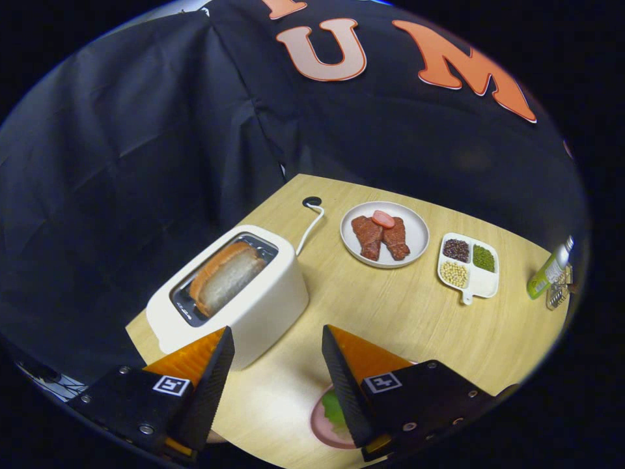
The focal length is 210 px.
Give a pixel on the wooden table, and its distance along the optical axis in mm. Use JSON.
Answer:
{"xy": [409, 312], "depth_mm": 329}

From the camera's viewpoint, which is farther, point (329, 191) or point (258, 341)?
point (329, 191)

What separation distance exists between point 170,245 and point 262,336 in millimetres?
722

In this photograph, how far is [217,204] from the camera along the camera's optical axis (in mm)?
920

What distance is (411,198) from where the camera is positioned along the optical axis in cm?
58.3

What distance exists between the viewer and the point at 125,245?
0.569 meters

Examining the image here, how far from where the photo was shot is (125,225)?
554mm

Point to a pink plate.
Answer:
(326,426)

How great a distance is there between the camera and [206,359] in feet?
0.275

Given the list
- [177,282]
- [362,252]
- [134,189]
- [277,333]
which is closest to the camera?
[177,282]

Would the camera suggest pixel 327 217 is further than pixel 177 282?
Yes

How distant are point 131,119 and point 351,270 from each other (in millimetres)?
895

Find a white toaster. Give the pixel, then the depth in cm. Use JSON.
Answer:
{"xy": [239, 296], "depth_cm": 20.5}

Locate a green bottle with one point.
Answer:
[547,272]

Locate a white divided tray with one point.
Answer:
(481, 281)

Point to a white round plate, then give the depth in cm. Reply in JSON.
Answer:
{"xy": [414, 229], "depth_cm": 47.0}

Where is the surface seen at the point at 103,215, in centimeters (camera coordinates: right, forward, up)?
(-71.0, 46.7, 8.7)

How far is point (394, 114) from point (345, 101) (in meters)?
0.186

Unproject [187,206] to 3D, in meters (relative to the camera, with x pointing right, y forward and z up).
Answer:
(-0.516, 0.779, 0.143)

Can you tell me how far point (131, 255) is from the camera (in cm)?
60.0

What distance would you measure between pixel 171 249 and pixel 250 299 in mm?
756

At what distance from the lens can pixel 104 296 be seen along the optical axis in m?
0.501

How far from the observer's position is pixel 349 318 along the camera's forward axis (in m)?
0.341
